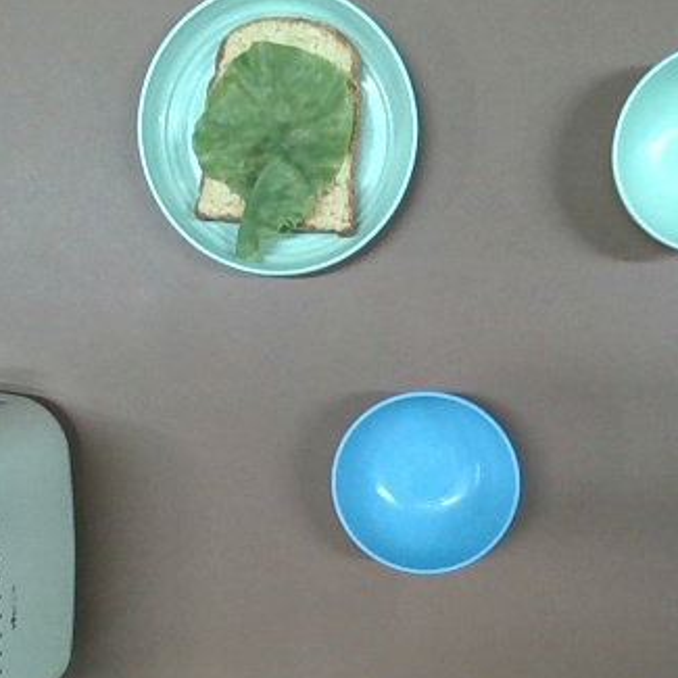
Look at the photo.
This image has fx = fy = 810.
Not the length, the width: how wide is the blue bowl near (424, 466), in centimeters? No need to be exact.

14 centimeters

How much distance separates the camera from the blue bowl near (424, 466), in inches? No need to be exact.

25 inches

